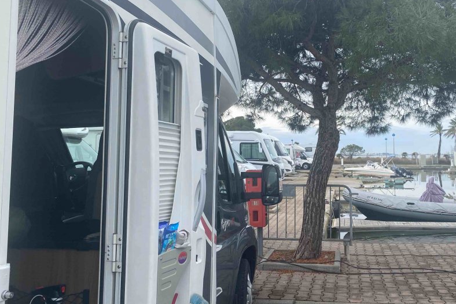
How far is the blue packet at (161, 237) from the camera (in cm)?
244.9
